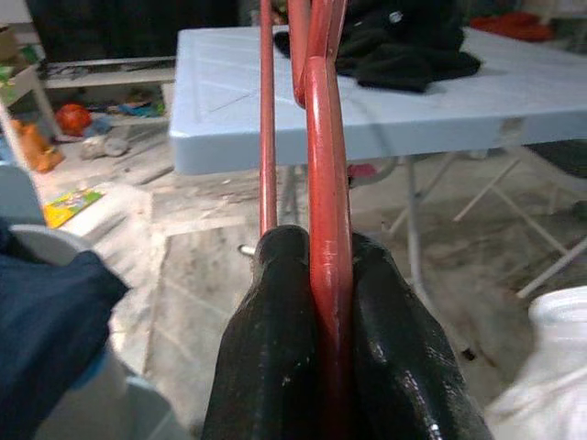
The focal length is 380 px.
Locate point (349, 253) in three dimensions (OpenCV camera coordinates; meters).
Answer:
(0.010, 0.006, 0.072)

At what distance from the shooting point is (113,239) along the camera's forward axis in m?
1.298

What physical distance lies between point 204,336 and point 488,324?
30.97 inches

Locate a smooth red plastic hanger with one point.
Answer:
[326,164]

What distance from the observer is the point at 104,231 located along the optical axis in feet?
4.363

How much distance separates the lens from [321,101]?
91mm

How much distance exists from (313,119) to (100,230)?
143.0 cm

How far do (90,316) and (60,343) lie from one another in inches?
1.48

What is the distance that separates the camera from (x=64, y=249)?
0.493 meters

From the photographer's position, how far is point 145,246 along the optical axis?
1283 millimetres

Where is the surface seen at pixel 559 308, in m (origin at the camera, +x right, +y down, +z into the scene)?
(0.269, 0.090, 0.378)

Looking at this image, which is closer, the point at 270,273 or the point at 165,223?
the point at 270,273

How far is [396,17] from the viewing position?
540mm

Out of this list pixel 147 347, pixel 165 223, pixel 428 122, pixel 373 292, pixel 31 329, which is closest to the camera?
pixel 373 292

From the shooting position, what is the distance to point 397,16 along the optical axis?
0.540 meters

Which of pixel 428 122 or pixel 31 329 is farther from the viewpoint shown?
pixel 428 122

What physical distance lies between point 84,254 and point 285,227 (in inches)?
17.60

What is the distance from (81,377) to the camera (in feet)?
1.174
